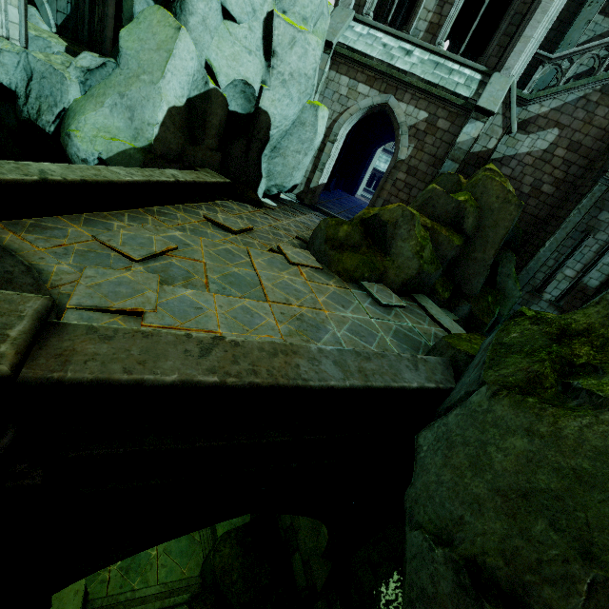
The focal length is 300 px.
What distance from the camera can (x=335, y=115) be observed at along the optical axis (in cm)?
1345

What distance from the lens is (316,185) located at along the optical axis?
1469 centimetres

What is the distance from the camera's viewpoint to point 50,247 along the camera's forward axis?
480 cm

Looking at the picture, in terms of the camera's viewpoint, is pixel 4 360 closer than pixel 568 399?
Yes

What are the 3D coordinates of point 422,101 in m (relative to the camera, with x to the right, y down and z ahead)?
(4.74, -8.20, 12.29)

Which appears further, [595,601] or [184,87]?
[184,87]

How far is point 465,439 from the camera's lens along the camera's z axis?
295cm

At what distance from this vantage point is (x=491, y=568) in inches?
82.3

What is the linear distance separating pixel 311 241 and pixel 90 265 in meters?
6.15

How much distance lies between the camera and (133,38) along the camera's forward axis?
8164 mm

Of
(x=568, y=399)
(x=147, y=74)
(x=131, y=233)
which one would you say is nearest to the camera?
(x=568, y=399)

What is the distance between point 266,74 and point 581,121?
486 inches

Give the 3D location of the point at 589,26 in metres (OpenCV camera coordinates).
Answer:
(11.92, -11.64, 12.73)

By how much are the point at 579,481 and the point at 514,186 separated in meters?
14.9

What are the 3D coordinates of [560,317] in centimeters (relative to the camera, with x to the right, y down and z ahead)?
(317, 16, 377)

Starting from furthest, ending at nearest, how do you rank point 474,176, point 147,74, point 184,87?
point 474,176, point 184,87, point 147,74

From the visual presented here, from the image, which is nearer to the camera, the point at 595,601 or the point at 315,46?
the point at 595,601

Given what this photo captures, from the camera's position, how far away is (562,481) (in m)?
2.19

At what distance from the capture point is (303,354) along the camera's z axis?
12.7 ft

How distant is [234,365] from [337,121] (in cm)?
1361

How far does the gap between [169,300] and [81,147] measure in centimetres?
705

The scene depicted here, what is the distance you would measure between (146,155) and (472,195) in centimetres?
1052

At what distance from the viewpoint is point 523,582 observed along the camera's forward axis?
1960 millimetres
